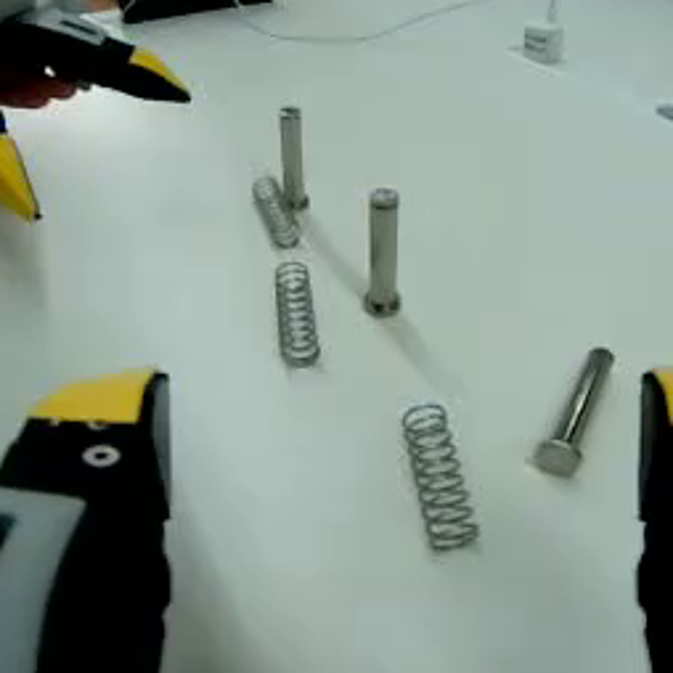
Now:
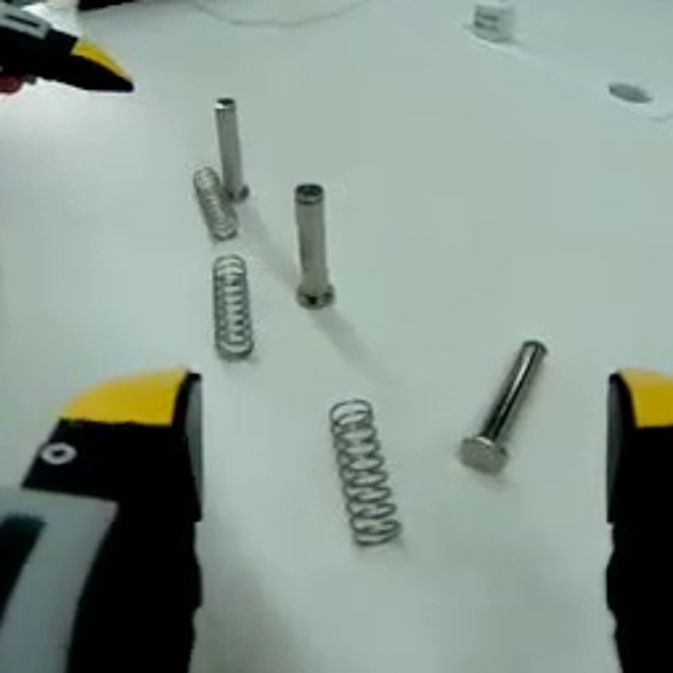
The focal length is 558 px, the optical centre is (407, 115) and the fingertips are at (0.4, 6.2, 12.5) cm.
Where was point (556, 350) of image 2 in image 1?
[619, 356]
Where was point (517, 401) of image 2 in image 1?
[588, 406]
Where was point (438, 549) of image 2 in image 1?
[511, 552]
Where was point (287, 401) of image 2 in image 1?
[354, 406]
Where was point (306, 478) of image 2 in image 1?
[375, 482]
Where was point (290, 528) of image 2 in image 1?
[361, 533]
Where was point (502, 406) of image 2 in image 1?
[573, 411]
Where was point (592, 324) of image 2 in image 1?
[651, 332]
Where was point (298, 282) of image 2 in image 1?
[364, 289]
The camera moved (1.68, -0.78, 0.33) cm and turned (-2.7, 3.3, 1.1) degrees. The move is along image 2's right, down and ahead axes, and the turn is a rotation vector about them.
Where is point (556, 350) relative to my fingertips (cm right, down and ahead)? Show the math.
Match in image 1: (619, 356)
Lens distortion: too large to triangulate
Estimated depth ≈ 21.4 cm
Right of the camera ≈ 6.3 cm
Down from the camera ≈ 9.9 cm
Offset = (right, down, depth) - fingertips = (6.3, 9.9, 21.4) - (0.4, 6.2, 12.5) = (5.9, 3.7, 8.9) cm
Between the fingers? no
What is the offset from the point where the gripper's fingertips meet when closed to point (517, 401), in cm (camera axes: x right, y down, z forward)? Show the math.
Match in image 1: (588, 406)
Lens distortion: too large to triangulate
Estimated depth ≈ 18.0 cm
Right of the camera ≈ 4.0 cm
Down from the camera ≈ 10.3 cm
Offset = (right, down, depth) - fingertips = (4.0, 10.3, 18.0) - (0.4, 6.2, 12.5) = (3.6, 4.1, 5.5) cm
Between the fingers? no
